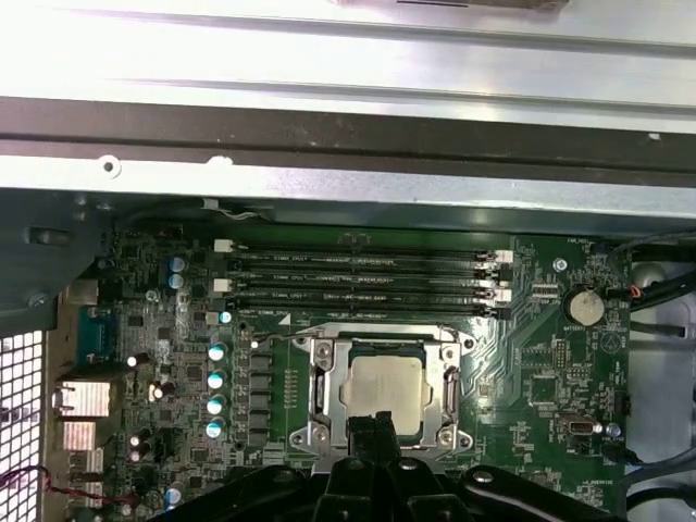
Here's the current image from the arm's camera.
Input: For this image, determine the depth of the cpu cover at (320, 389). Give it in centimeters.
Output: Its depth is about 23.4 cm.
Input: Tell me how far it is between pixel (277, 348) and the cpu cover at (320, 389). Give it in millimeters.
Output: roughly 32 mm
